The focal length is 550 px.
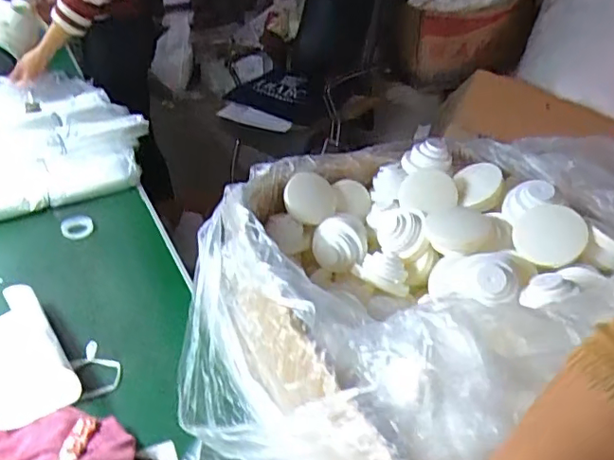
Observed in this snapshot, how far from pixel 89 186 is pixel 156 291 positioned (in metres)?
0.372

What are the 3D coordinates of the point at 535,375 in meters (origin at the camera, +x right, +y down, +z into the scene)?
(0.191, 0.122, 0.476)

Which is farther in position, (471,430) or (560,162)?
(560,162)

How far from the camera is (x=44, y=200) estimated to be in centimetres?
109.0

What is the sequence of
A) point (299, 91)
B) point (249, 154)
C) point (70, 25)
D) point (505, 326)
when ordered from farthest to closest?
point (249, 154)
point (299, 91)
point (70, 25)
point (505, 326)

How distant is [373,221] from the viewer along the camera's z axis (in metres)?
0.954

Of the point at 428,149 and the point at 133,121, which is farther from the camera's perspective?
the point at 133,121

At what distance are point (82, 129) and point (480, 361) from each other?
1.072m

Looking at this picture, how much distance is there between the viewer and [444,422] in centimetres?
45.9

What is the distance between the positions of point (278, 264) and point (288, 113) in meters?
1.656

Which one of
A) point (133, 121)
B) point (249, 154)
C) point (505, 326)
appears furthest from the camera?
point (249, 154)

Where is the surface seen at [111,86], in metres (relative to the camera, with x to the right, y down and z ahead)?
(-0.649, -0.476, 1.788)

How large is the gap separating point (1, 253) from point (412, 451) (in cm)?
83.9

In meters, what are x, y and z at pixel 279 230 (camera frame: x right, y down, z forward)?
(-0.047, 0.001, 0.913)

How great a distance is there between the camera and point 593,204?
0.816 meters

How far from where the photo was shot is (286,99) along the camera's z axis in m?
2.258

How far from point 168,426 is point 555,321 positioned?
462 mm

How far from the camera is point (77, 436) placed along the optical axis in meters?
0.622

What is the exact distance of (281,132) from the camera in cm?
228.0

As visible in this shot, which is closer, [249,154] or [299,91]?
[299,91]

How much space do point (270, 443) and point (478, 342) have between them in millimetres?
219

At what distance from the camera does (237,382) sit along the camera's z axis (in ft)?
2.272

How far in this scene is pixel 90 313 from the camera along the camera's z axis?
836 millimetres
